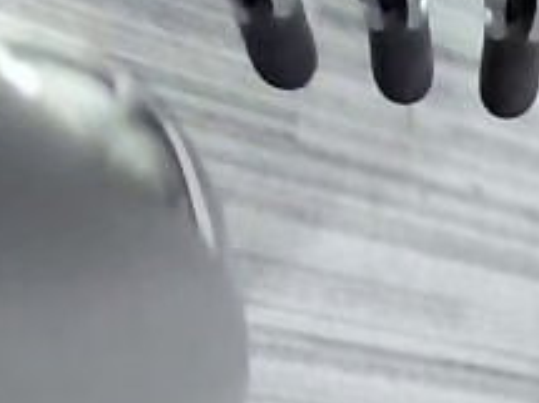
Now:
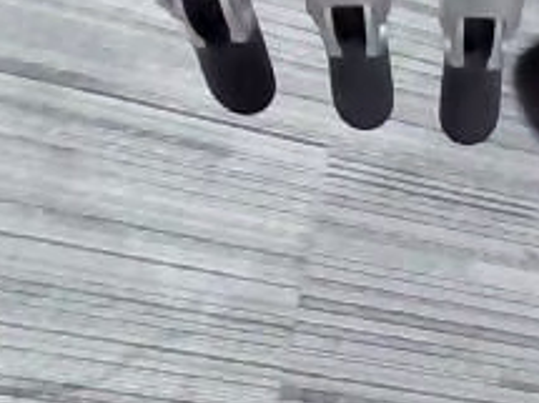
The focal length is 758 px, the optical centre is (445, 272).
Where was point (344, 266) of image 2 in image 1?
out of view
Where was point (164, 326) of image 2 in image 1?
out of view
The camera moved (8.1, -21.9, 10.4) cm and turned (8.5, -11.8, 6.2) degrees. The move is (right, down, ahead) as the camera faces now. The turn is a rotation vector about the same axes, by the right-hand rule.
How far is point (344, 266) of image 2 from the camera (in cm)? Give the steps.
Same point in image 1: out of view, so can't triangulate
Depth ≈ 56.3 cm
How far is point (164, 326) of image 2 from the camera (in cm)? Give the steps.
Same point in image 1: out of view, so can't triangulate
Depth ≈ 52.8 cm
